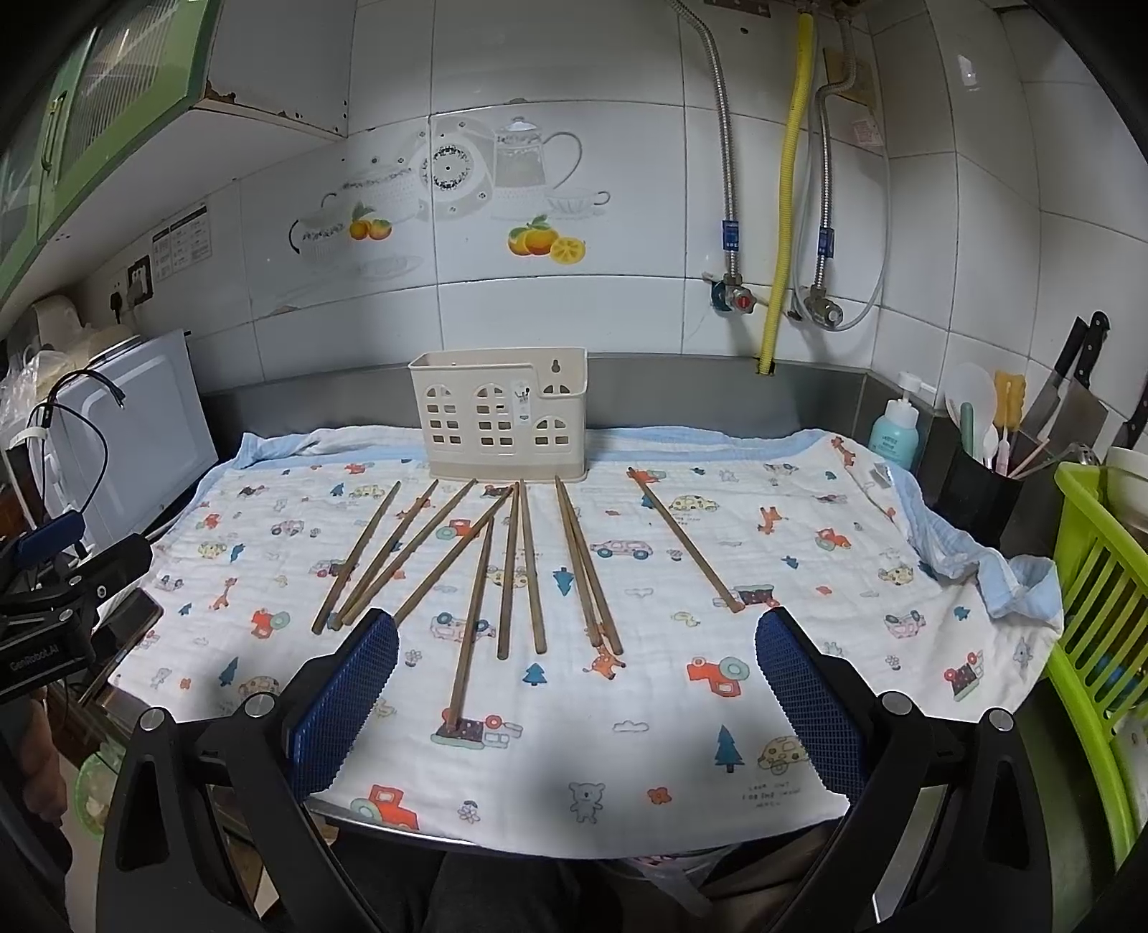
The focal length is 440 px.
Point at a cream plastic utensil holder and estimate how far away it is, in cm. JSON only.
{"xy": [496, 413], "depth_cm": 46.9}
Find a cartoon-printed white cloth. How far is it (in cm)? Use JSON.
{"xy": [667, 746], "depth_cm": 23.6}
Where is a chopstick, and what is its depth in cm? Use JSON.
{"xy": [679, 532], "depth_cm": 41.8}
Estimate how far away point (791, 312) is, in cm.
53.7
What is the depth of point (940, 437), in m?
0.41
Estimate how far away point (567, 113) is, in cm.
41.2
